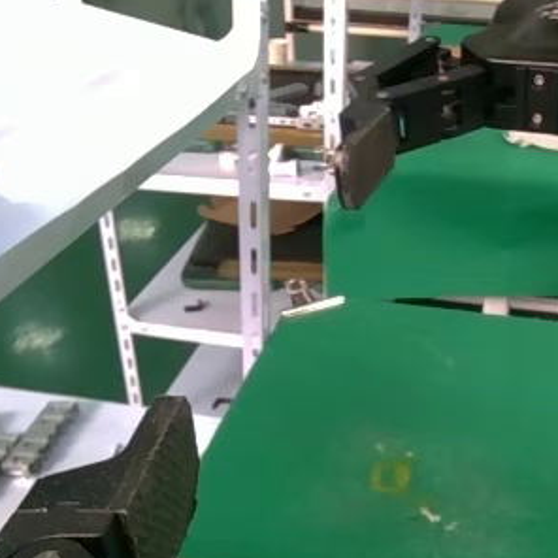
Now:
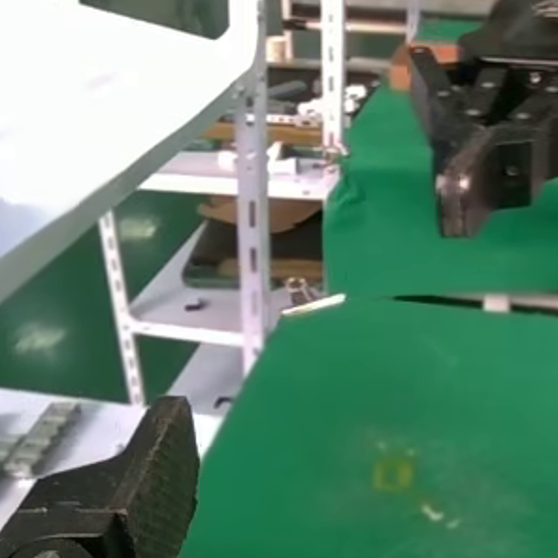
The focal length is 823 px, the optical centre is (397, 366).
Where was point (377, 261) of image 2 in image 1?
[377, 263]
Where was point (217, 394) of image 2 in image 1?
[216, 395]
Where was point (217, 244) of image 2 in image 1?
[217, 245]
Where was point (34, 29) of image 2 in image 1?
[38, 27]
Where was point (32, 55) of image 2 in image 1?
[36, 53]
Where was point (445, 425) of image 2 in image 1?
[444, 427]
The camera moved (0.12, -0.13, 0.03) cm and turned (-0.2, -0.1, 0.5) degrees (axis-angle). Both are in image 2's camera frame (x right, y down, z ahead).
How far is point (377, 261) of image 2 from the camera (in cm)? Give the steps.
Match in image 1: (377, 263)
Lens distortion: small
Without the rotation = (377, 263) rotated by (0.2, 0.1, -0.5) degrees = (378, 260)
Disparity in x = 378 - 377 = 1 px, too small to triangulate
Depth by eye: about 136.4 cm
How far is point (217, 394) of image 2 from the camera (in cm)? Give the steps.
Match in image 1: (216, 395)
Lens distortion: small
Without the rotation = (216, 395) rotated by (0.2, 0.1, -0.5) degrees = (218, 394)
Disparity in x = 218 - 217 = 1 px, too small to triangulate
Depth by eye: about 186.1 cm
